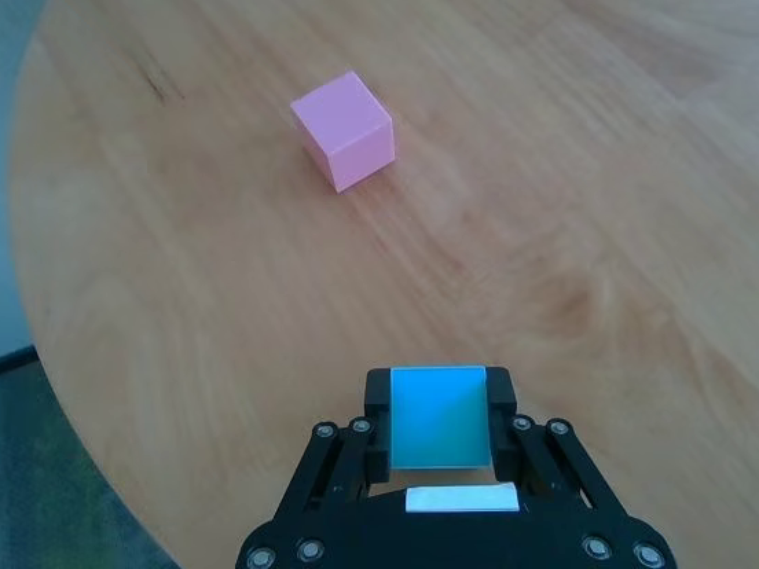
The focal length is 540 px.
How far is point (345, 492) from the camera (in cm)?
12.0
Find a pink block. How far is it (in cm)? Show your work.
Location: (345, 123)
Edge pixels: (321, 87), (372, 172)
Apparent size = √((372 - 321)² + (172 - 87)²) = 99 px
Real size ≈ 4.0 cm
Distance from the camera = focal length · real size / apparent size = 540 · 4.0 / 99 = 21.8 cm
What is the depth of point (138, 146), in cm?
24.6
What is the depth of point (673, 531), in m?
0.177
